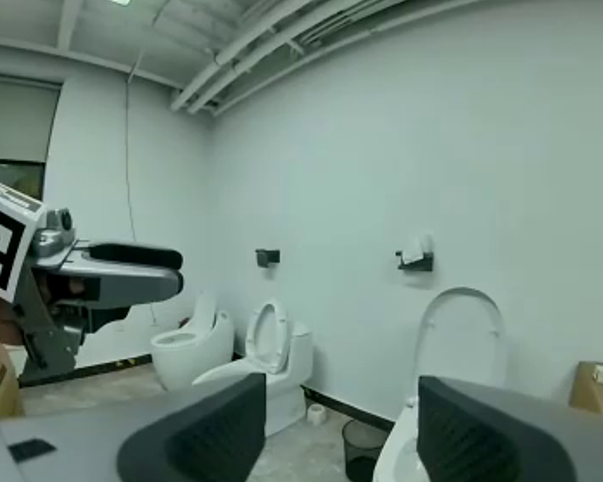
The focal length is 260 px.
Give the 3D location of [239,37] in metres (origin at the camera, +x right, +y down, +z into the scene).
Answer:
(-0.463, -1.401, 1.550)

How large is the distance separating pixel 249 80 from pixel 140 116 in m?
1.119

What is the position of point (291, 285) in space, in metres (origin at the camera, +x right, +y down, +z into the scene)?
(-0.079, 0.331, 1.911)

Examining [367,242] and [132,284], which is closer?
[132,284]

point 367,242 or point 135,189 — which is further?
point 135,189

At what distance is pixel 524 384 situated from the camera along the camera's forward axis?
0.858m

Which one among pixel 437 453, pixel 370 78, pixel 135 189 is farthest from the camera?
pixel 135 189

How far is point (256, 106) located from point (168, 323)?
2.262 metres

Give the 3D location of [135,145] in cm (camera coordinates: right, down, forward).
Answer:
(-160.1, -90.4, 226.8)

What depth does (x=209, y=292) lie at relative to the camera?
7.150 feet

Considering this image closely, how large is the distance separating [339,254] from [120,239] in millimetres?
1990

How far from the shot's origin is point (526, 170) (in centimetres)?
89.3

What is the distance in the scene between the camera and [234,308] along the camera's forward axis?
8.014 ft

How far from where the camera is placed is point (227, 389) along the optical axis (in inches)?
3.15

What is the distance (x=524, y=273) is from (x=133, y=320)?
297.0cm

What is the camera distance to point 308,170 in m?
1.788

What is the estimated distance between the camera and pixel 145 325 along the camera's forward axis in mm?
2328

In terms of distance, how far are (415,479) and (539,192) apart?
133.1cm

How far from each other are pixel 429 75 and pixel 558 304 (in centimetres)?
133.3

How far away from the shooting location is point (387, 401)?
1.359 m

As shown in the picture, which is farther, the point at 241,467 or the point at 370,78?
the point at 370,78

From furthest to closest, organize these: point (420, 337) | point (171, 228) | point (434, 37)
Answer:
point (171, 228) > point (434, 37) > point (420, 337)

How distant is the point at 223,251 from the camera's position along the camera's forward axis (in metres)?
2.559
